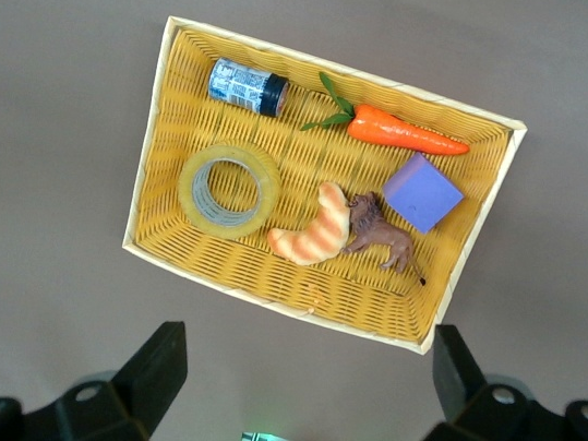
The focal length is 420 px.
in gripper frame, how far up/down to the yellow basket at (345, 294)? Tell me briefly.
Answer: Move the gripper 12.6 cm down.
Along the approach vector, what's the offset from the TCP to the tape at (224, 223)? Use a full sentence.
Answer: Measured along the approach axis, the fingertips are short of the tape at (224, 223) by 33.9 cm.
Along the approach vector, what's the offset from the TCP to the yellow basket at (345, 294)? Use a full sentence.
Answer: Measured along the approach axis, the fingertips are short of the yellow basket at (345, 294) by 35.8 cm.
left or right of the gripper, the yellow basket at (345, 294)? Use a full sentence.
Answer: With the gripper as reference, the yellow basket at (345, 294) sits to the right.
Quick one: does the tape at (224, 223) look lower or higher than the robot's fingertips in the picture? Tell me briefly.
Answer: In the picture, the tape at (224, 223) appears higher than the robot's fingertips.
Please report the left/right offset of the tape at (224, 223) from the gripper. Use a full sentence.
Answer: Seen from the wrist camera, the tape at (224, 223) is offset from the fingertips by 12.6 cm left.
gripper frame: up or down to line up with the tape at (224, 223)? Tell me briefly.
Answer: Shift down.
